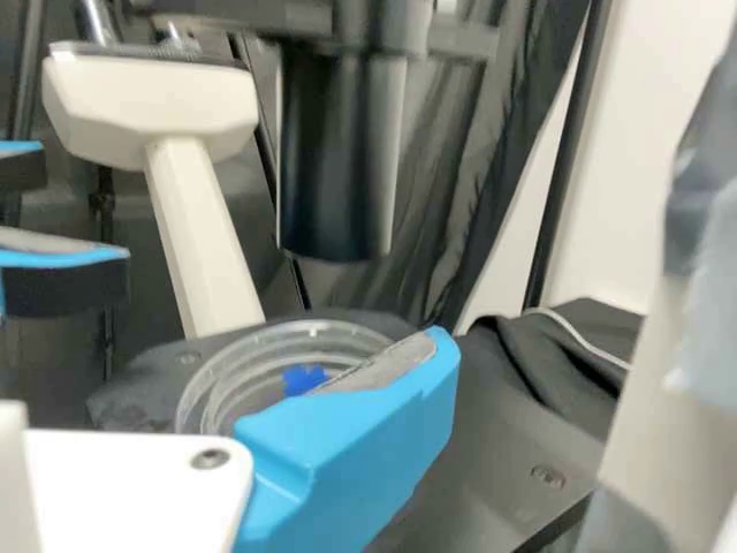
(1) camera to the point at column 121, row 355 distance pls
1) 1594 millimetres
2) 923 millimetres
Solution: 2) 923 millimetres
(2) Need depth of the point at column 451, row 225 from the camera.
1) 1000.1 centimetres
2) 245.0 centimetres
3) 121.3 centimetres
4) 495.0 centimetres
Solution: 3) 121.3 centimetres
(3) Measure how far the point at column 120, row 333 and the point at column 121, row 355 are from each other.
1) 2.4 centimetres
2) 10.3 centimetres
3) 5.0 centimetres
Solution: 3) 5.0 centimetres
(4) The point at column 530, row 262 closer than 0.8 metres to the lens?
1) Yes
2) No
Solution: 2) No
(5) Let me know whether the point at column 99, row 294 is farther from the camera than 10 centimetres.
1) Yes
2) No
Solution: 1) Yes
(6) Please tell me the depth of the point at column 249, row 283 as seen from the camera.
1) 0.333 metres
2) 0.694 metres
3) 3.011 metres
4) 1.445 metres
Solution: 1) 0.333 metres
